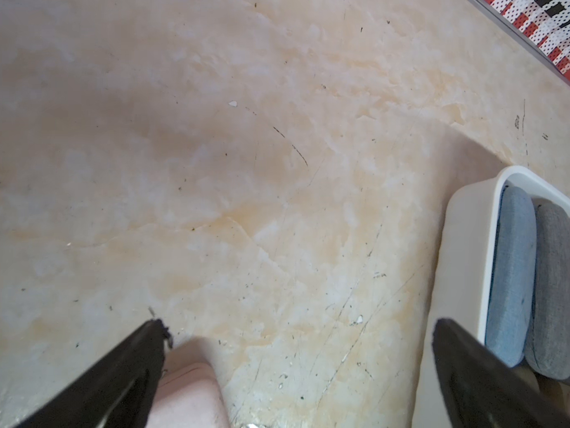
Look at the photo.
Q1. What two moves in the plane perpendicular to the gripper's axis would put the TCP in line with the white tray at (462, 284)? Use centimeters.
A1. Go 15.8cm right and 11.5cm down.

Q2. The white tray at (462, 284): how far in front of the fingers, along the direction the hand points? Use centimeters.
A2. Estimated 13.0cm.

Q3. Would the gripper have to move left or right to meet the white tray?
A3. right

